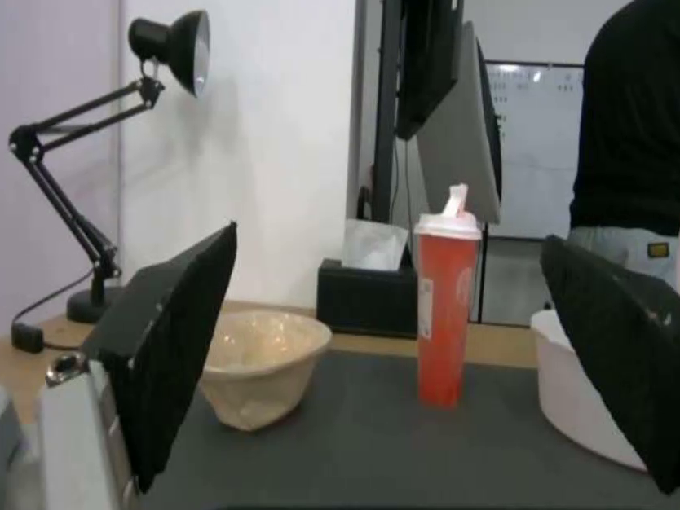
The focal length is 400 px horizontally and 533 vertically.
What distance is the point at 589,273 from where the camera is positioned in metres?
0.097

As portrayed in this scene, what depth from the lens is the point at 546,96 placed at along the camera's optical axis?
8.671 feet

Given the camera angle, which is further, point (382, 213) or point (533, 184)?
point (533, 184)

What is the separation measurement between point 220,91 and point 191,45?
18.5cm

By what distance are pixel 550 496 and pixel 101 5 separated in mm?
1074

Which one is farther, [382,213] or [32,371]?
[382,213]

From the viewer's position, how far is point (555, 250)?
113 millimetres

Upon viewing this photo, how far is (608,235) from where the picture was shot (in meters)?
1.099

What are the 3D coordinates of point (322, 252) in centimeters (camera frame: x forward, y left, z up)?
(91.8, 3.9, 0.4)

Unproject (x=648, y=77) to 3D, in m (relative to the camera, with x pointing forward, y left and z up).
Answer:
(1.025, -0.836, 0.360)

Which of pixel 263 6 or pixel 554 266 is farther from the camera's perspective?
pixel 263 6

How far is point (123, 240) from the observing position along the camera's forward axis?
0.955m

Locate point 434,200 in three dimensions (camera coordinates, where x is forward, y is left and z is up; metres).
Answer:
(2.151, -0.517, 0.224)

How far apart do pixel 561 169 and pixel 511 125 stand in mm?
419

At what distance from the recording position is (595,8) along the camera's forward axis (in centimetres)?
261.5

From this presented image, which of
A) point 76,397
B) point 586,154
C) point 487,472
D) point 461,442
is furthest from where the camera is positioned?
point 586,154

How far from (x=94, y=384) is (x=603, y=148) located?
4.531ft

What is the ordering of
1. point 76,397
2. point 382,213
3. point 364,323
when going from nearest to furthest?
point 76,397
point 364,323
point 382,213

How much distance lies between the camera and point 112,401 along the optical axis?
81 millimetres

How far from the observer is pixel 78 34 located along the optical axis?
2.938 feet

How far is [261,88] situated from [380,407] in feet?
2.080

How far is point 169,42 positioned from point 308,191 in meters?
0.353

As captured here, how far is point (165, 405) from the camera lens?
9.6 cm
